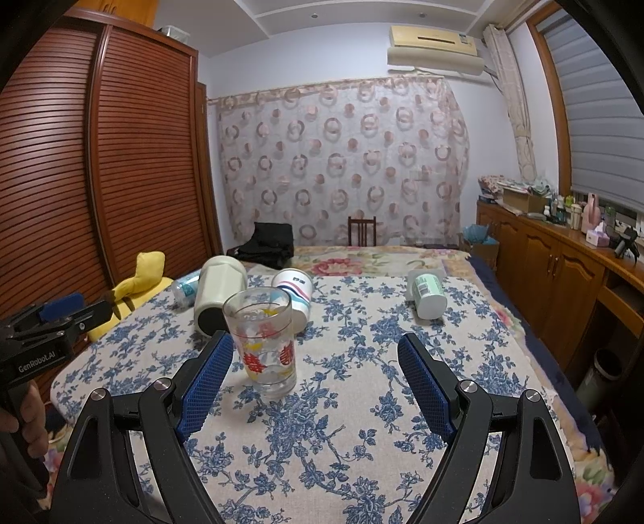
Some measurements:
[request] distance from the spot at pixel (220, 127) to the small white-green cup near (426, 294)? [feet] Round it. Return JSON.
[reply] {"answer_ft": 8}
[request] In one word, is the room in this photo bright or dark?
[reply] Bright
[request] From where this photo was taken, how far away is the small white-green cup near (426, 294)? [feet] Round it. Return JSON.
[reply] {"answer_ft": 1}
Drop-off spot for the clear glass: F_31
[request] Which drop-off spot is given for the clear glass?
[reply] F_31
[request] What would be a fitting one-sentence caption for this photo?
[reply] A gripper reaches toward cups and a clear glass on a floral cloth in a bedroom.
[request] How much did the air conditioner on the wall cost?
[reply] Can't tell from the photo
